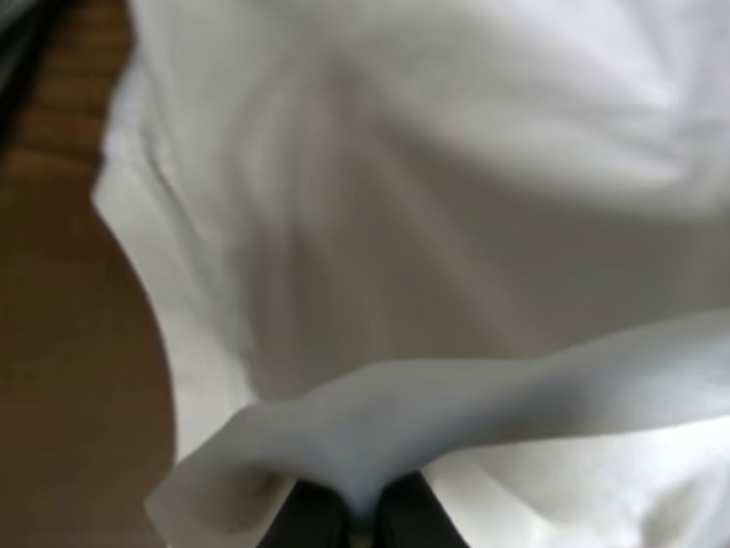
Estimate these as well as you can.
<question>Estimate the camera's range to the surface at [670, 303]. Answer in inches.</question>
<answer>8 inches.</answer>
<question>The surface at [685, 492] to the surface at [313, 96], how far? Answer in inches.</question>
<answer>8 inches.</answer>
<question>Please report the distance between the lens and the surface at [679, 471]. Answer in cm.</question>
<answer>19 centimeters.</answer>
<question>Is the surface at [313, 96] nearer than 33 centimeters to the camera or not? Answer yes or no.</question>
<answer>Yes.</answer>
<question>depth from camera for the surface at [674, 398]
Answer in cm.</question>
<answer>19 centimeters.</answer>
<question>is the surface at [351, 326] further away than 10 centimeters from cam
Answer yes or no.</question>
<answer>Yes.</answer>
